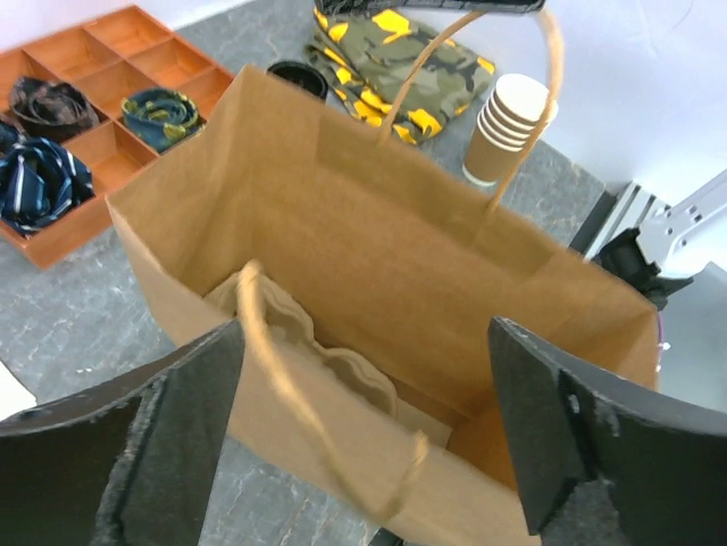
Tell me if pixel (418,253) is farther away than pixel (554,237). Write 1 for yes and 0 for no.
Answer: 0
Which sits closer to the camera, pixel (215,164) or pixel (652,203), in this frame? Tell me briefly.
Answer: Pixel (215,164), I think.
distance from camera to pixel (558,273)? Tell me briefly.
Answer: Looks like 26.1 centimeters.
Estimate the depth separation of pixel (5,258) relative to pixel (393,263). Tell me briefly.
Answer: Close to 14.9 centimeters.
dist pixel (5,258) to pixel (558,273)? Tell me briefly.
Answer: 54.7 centimeters
